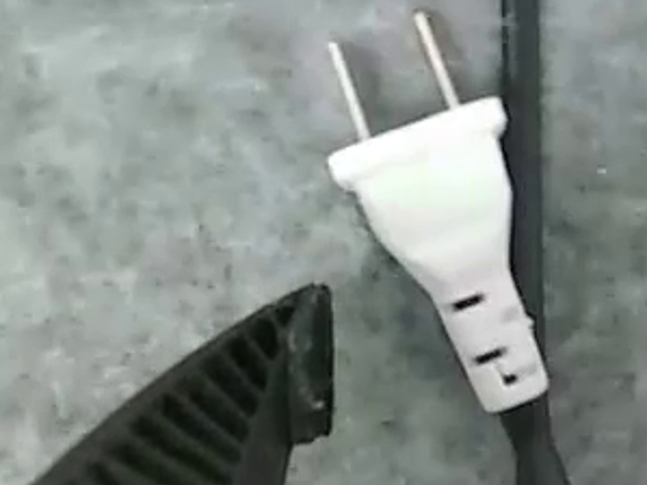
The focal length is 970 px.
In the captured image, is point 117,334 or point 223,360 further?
point 117,334

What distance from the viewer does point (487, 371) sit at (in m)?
0.127

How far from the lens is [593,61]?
0.438ft

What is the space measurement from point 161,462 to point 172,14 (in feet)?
0.207

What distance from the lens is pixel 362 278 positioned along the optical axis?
0.454 ft

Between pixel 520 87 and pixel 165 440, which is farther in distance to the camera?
pixel 520 87

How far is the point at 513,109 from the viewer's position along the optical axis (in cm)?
13.3

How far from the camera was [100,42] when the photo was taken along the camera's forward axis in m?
0.135

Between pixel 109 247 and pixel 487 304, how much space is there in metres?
0.053

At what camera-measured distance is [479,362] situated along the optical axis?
0.418 feet

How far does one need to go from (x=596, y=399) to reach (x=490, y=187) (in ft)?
0.123

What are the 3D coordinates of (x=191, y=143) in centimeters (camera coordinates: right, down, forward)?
(-1.8, -1.4, 13.7)

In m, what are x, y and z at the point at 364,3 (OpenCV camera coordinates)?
(0.006, -0.033, 0.133)

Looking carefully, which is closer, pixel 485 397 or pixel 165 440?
pixel 165 440

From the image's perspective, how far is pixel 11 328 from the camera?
0.462ft

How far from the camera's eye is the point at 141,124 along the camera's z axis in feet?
0.448

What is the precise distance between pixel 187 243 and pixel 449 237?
37 mm

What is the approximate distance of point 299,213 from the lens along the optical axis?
137 millimetres

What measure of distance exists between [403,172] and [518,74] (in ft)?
0.075

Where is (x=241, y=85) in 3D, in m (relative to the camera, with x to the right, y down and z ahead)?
(-0.011, -0.022, 0.135)

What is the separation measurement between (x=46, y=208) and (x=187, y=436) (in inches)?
1.89
